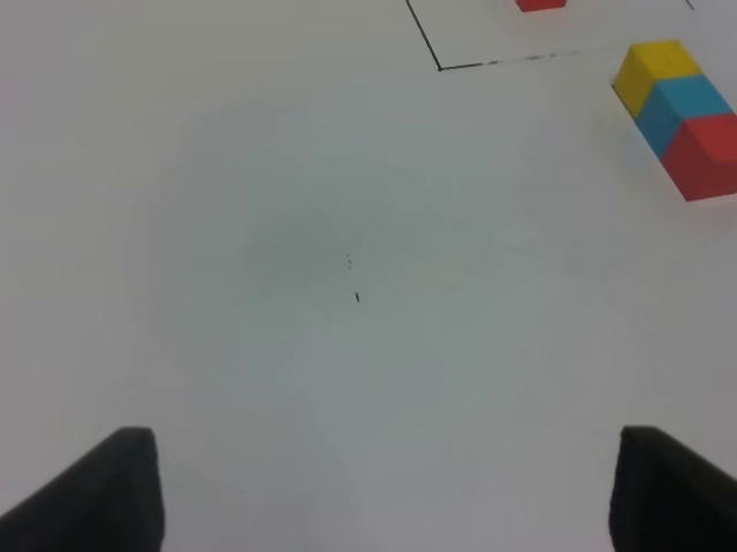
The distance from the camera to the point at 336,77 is 51.9 cm.
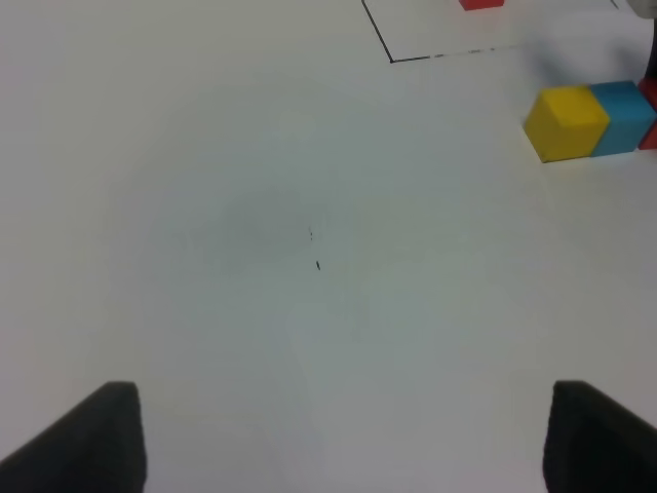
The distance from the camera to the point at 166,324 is 37.8 cm.
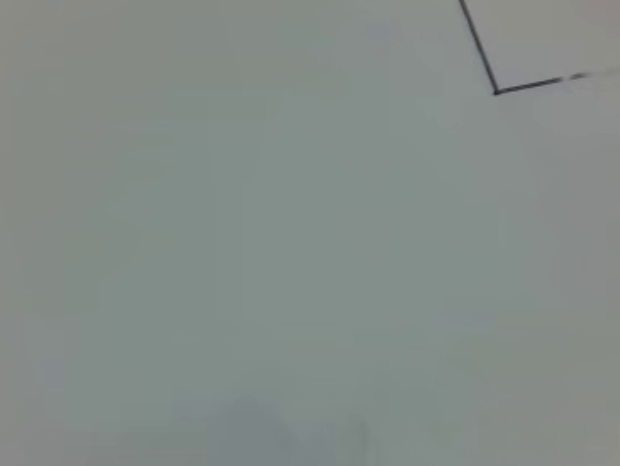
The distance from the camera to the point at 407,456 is 43.9 cm.
